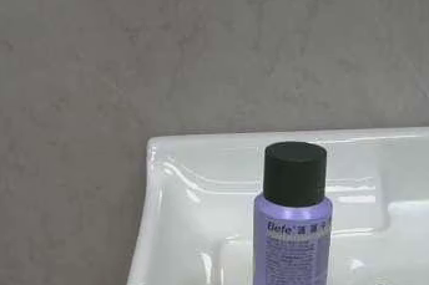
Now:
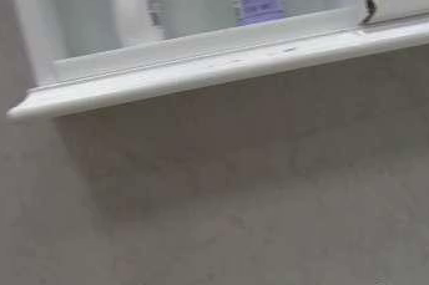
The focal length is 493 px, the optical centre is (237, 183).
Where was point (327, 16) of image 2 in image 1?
out of view
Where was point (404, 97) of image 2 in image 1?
out of view
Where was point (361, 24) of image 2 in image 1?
out of view
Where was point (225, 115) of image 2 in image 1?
out of view
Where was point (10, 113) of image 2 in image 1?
out of view
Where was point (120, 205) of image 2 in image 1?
out of view
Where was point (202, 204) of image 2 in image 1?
out of view
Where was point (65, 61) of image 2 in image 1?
out of view
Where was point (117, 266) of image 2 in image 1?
out of view
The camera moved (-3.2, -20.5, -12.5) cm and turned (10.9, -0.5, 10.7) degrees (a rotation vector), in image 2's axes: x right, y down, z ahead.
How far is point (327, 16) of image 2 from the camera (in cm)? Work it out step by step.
In image 1: out of view, so can't triangulate
Estimated depth ~ 41.8 cm
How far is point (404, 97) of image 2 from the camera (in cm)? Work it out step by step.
In image 1: out of view, so can't triangulate
Estimated depth ~ 54.6 cm
